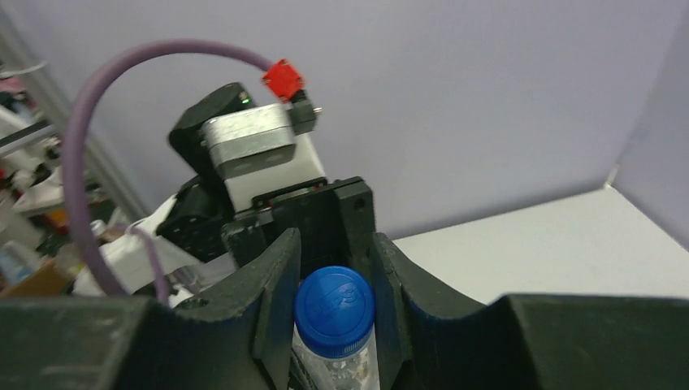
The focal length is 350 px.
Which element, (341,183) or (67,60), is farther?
(67,60)

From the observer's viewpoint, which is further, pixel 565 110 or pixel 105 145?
pixel 565 110

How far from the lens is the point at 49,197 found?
1097 mm

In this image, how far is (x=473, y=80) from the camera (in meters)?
0.611

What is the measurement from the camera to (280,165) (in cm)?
21.0

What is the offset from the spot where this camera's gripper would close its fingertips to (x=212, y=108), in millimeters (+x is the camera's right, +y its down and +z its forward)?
(-89, -79, 100)

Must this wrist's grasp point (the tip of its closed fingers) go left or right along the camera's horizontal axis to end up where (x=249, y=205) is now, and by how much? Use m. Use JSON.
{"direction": "left", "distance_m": 0.054}

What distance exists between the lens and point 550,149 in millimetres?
752

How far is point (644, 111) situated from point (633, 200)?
0.210 m

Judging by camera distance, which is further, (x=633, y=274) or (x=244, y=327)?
(x=633, y=274)

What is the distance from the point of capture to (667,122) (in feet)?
2.251

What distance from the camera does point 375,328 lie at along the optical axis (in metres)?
0.120

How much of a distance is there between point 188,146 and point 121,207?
18.82 inches

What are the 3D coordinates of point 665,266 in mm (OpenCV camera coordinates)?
(639, 142, 689)

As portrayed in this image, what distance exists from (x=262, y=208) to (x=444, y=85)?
0.494 metres

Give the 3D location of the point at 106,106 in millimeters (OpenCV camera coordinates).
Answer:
(-363, -135, 538)

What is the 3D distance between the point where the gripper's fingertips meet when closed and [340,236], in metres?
0.078

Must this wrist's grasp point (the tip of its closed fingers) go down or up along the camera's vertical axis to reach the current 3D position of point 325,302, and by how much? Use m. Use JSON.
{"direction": "down", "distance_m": 0.019}

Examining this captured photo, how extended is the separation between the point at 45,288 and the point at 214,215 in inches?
50.49

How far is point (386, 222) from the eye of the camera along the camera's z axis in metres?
0.806

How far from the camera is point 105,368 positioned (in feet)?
0.103

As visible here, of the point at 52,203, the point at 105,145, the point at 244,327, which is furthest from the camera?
the point at 52,203

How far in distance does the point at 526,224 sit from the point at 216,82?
2.361 ft

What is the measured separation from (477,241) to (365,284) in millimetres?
743

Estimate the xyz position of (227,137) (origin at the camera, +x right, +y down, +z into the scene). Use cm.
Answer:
(-5.5, -2.8, 17.1)

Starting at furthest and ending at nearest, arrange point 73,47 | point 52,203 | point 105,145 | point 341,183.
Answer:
point 52,203, point 105,145, point 73,47, point 341,183

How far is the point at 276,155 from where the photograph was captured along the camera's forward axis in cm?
18.5
